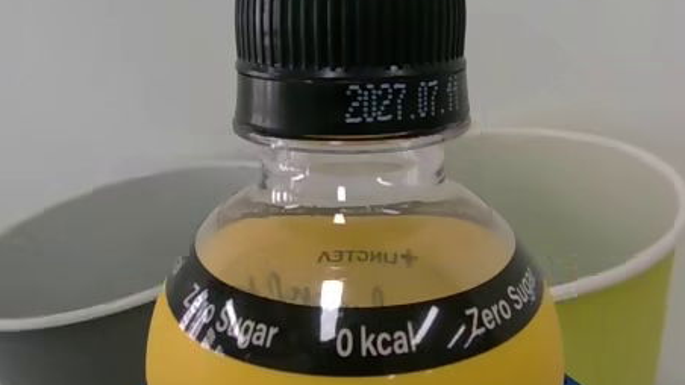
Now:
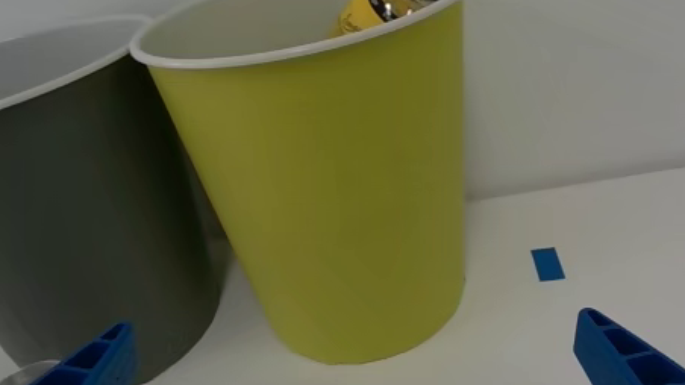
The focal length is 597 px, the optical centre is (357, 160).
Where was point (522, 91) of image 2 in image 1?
out of view
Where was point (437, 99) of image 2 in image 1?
[638, 341]
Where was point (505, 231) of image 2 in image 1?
out of view
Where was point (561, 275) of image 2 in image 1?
out of view
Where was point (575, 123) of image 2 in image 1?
out of view
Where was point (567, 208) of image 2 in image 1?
out of view
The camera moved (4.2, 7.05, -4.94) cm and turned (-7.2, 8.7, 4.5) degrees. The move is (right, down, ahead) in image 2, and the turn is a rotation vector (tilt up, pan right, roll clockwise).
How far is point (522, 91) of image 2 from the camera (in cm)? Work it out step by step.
In image 1: out of view, so can't triangulate
Depth by eye ≈ 50.7 cm
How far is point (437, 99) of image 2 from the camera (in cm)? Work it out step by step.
In image 1: (638, 341)
Lens distortion: small
With the camera's turn undone = (638, 341) rotated by (7.2, -8.7, -4.5) degrees = (537, 237)
Disparity in y = 237 - 99 = 138 px
Pixels from centre = 237 - 160 = 77 px
Depth = (focal length · move down - pixels from centre · move ahead) / disparity = (597 · 7.05 - 77 · (-4.94)) / 138 = (4208.85 - (-380.38)) / 138 = 4589.23 / 138 = 33.3 cm
